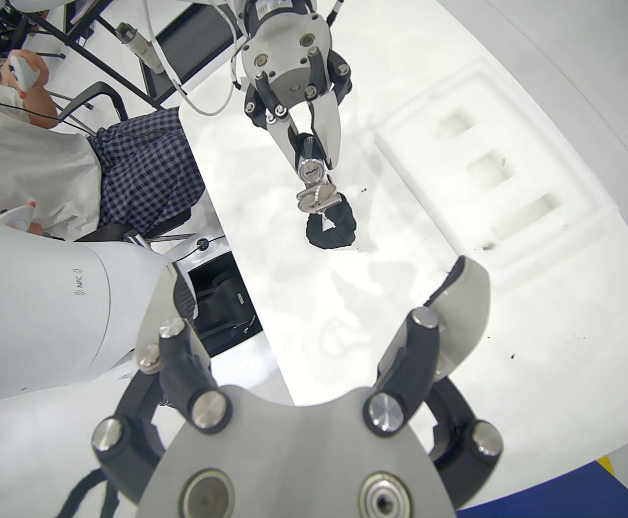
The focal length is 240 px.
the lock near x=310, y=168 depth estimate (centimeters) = 17.8
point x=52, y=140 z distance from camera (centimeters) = 59.4
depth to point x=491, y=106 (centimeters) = 35.1
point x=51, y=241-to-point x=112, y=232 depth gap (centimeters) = 32.9
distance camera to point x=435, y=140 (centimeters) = 37.2
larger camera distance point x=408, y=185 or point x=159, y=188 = point x=159, y=188
